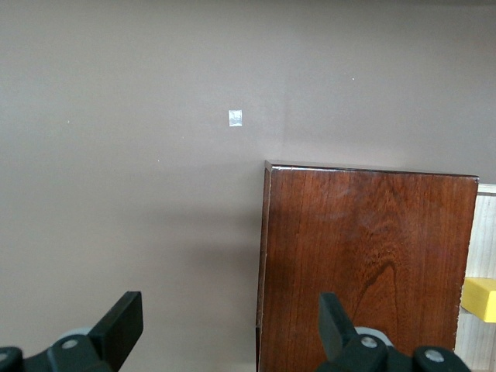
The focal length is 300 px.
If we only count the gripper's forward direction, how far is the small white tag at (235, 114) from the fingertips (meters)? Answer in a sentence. Ignoring sideways offset, the small white tag at (235, 114) is ahead of the fingertips along the gripper's pointing direction by 0.413 meters.
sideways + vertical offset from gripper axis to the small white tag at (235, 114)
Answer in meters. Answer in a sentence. The in-plane displacement from the gripper axis to the small white tag at (235, 114) amounts to 0.019 meters to the left and 0.167 meters up.
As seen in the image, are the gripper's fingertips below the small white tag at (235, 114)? Yes.
